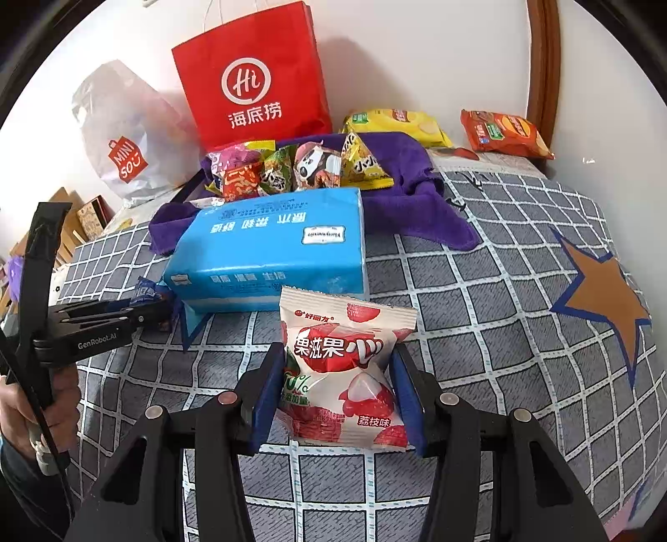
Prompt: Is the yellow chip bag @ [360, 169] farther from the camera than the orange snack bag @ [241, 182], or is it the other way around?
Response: The yellow chip bag.

